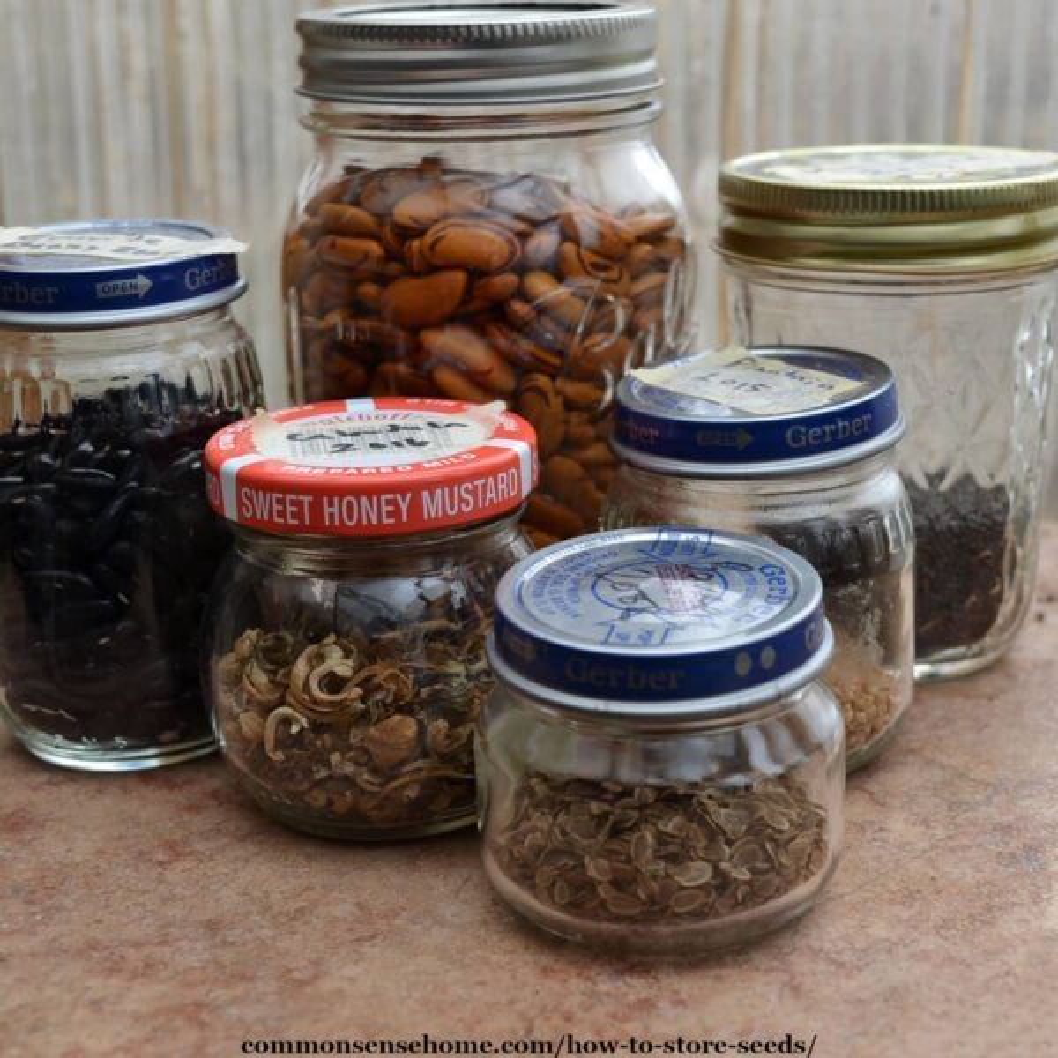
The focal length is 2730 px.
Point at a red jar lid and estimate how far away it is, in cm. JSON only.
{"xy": [372, 468], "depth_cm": 45.5}
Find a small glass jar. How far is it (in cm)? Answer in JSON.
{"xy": [491, 223], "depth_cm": 49.6}
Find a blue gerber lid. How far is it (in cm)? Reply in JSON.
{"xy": [658, 623], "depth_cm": 43.2}
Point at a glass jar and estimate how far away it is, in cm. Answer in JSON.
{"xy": [362, 605], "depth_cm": 45.8}
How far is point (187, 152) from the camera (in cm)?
65.8
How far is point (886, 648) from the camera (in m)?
0.493
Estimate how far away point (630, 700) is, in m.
0.422
